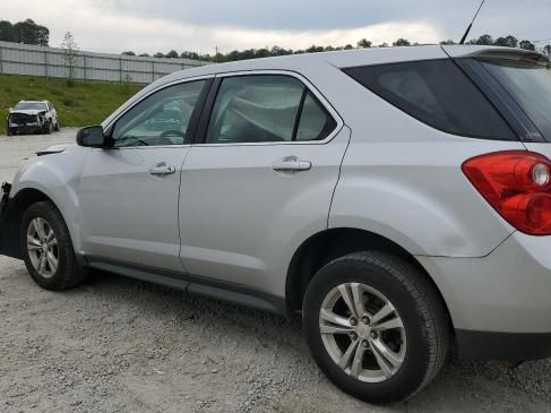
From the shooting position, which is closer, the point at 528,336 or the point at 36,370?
the point at 528,336

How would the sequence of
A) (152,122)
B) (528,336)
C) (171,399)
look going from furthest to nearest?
(152,122), (171,399), (528,336)

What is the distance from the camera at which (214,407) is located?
302 centimetres

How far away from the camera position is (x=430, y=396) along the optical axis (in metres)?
3.06

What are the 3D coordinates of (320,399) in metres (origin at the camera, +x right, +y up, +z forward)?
(0.23, -0.98, 3.07)

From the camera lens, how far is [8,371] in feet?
11.3

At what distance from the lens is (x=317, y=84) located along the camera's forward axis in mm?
3204

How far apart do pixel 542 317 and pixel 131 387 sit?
2.09 metres

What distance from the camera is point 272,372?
11.1ft

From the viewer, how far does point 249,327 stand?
13.3 feet

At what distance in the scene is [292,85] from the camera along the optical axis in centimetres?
334

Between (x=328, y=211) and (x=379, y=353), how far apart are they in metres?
0.72

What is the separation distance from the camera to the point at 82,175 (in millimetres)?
4480

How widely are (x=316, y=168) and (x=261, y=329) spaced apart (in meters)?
1.42

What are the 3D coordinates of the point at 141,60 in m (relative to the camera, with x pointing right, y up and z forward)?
(-13.10, 14.36, 60.63)

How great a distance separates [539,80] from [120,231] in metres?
2.77

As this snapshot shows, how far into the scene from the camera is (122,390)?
321cm

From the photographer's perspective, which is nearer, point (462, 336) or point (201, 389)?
point (462, 336)

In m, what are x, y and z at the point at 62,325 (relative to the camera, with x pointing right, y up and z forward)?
(-1.43, -0.80, 4.16)

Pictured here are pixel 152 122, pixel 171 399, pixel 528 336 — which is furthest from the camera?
pixel 152 122

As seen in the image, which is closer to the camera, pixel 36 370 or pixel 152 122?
pixel 36 370

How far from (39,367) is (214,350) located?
987 mm

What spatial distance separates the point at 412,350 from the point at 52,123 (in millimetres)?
30719
